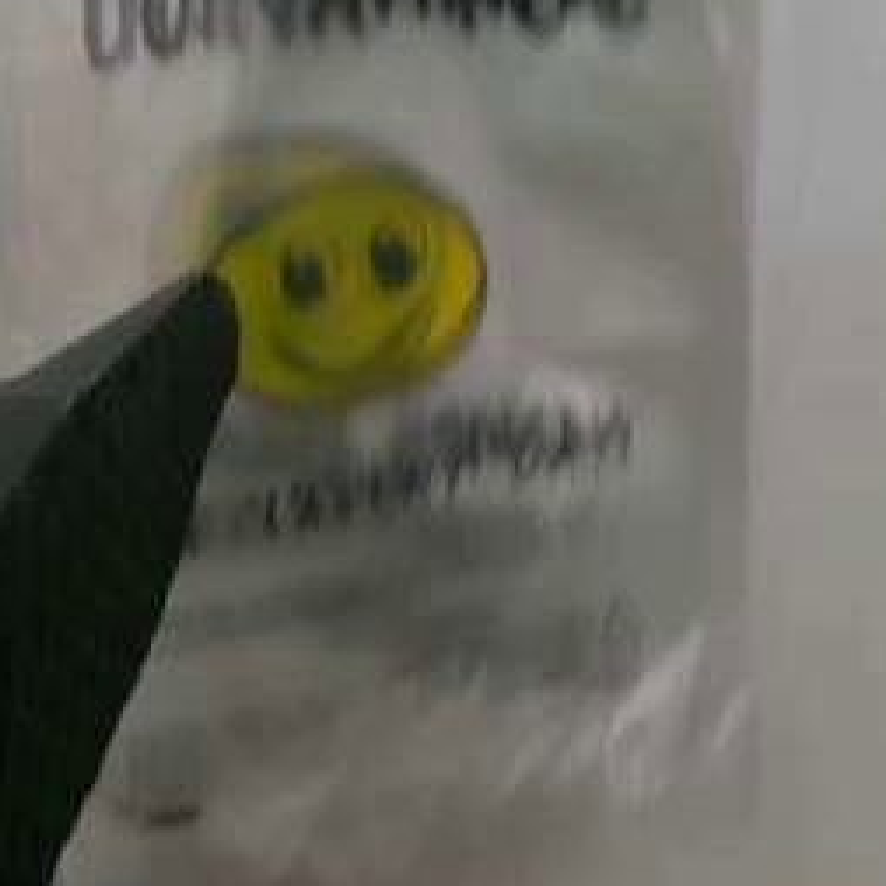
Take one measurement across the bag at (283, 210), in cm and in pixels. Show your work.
Physical span ≈ 29.5 cm
Opposite edges: (5, 210), (744, 210)
Span in pixels = 744 − 5 = 739 px
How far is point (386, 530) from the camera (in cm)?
43.4
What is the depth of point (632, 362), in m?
0.471
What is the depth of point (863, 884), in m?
0.533
